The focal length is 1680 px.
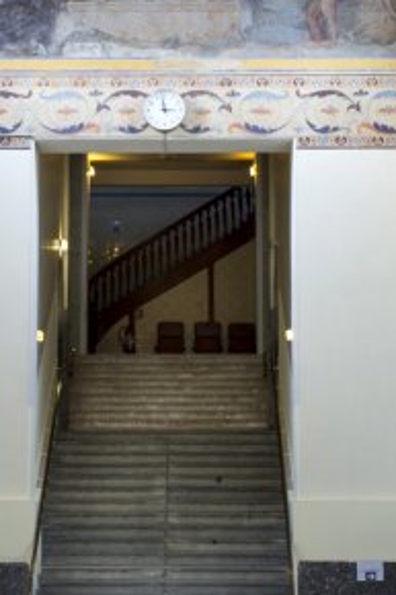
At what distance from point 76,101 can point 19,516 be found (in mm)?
4087

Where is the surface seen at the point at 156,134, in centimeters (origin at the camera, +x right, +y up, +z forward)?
(-40, 161, 1657)

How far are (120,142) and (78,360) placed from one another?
20.0ft

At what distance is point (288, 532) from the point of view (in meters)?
17.8

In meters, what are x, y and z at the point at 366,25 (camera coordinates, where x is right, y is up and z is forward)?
(1.70, 2.74, 16.89)

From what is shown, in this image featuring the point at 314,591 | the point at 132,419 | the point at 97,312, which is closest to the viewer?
the point at 314,591

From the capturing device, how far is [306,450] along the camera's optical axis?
53.9 feet

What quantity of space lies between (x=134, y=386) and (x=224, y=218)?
22.7 ft

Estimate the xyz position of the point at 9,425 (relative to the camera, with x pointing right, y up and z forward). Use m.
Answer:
(-1.83, -1.24, 16.37)

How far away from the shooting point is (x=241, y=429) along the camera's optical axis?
20617 mm

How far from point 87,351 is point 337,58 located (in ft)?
28.4

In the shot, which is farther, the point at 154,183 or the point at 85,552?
the point at 154,183

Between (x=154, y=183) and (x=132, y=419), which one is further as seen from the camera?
(x=154, y=183)

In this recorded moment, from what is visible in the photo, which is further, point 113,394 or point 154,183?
point 154,183

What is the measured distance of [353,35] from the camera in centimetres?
1684

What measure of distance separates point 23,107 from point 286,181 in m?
4.62

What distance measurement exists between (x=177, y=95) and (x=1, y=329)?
9.46ft

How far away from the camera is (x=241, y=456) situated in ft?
65.1

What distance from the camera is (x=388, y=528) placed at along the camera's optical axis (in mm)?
16222

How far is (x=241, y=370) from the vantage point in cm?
2197

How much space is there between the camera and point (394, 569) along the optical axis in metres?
16.2

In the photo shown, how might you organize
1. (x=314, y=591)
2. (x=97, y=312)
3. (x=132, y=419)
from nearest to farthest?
(x=314, y=591) < (x=132, y=419) < (x=97, y=312)

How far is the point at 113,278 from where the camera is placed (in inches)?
1094
